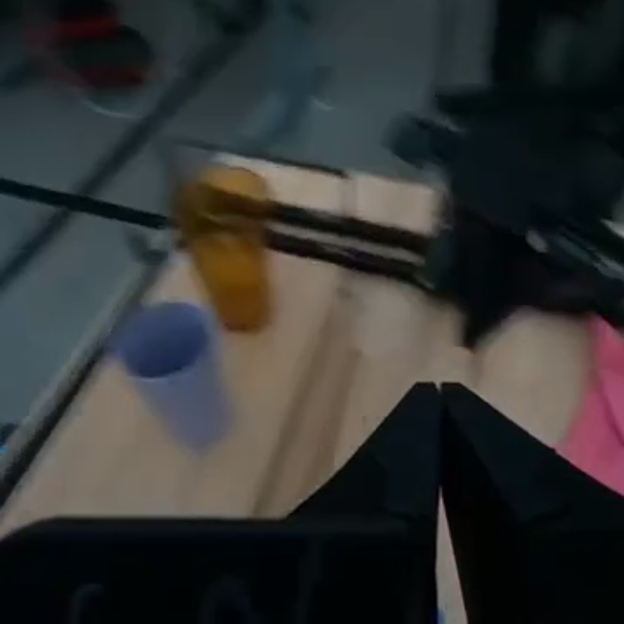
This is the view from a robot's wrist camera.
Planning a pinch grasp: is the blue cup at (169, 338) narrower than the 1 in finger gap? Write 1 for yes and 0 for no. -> 0
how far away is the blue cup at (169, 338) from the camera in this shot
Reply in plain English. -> It's about 18.3 in away.
